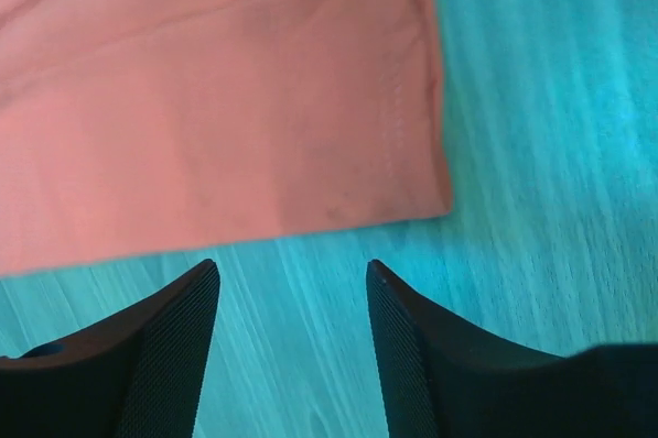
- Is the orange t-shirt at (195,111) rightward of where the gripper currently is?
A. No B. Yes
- A
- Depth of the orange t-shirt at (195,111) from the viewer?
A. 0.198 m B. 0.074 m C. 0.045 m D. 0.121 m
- A
